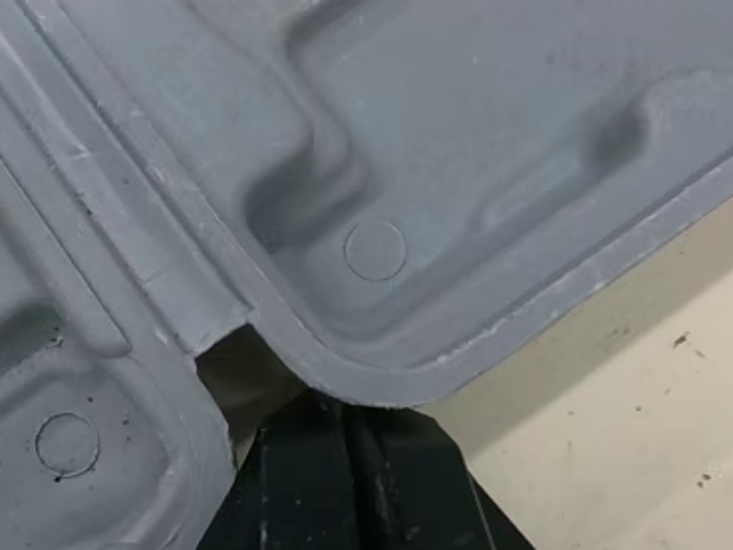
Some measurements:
In terms of distance to the camera, between the surface at <283, 535> and the surface at <684, 82> the larger belongs to the surface at <684, 82>.
Seen from the camera, the surface at <128, 463> lies at a depth of 0.09 m.
Seen from the camera, the surface at <710, 0> lies at a depth of 0.12 m.
Measured in 3D, the distance from the surface at <608, 207> to the surface at <126, 155> is 0.06 m.
From where the picture was taken, the surface at <126, 155> is about 0.09 m away.
The surface at <199, 84> lies at roughly 0.10 m from the camera.
